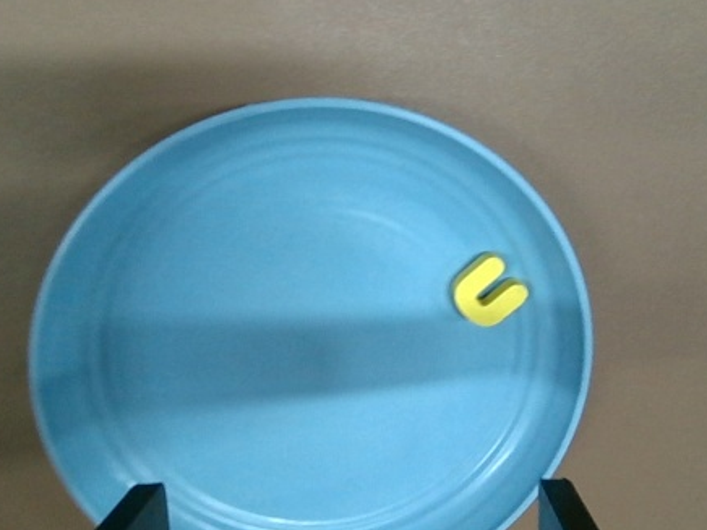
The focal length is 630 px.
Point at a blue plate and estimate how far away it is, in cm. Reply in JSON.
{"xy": [253, 342], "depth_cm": 23.7}
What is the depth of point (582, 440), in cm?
27.4
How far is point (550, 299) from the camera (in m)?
0.239
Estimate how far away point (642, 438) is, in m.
0.279
